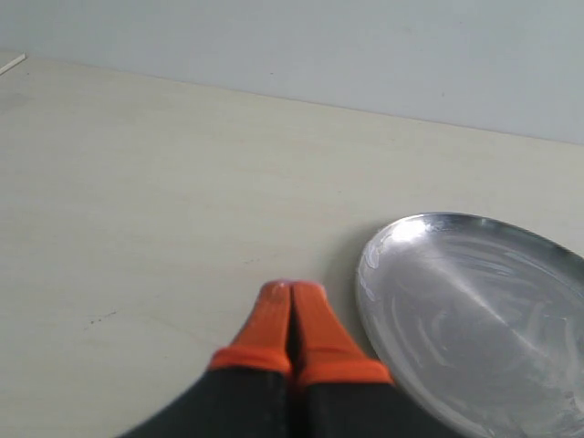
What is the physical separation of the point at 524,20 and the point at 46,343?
0.610 m

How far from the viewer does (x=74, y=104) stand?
0.511m

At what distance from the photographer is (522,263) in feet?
1.293

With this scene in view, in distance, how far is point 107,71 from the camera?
598mm

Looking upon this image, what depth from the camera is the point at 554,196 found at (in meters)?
0.523

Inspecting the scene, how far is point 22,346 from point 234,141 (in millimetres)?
297

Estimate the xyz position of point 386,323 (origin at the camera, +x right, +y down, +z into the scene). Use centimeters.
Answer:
(6.6, 8.6, 31.1)

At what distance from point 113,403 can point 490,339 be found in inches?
9.69

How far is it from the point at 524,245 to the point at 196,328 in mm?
294

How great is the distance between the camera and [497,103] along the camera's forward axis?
2.067 feet

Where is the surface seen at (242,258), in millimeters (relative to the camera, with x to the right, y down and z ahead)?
(-38, 48, 354)

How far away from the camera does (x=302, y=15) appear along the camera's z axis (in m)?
0.562

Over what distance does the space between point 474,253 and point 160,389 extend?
277 millimetres

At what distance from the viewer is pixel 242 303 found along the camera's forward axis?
31.8 centimetres

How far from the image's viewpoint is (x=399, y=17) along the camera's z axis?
56.4 centimetres

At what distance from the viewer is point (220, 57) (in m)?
0.592

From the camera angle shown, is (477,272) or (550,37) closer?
(477,272)

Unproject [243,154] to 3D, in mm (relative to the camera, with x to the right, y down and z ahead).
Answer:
(-52, -47, 485)

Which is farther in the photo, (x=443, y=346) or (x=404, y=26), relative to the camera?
(x=404, y=26)

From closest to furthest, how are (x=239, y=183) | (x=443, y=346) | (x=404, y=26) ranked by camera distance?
1. (x=443, y=346)
2. (x=239, y=183)
3. (x=404, y=26)

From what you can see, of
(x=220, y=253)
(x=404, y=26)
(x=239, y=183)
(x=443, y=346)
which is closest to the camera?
(x=443, y=346)

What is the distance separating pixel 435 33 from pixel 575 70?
0.653 ft

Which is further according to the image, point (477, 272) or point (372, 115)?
point (372, 115)
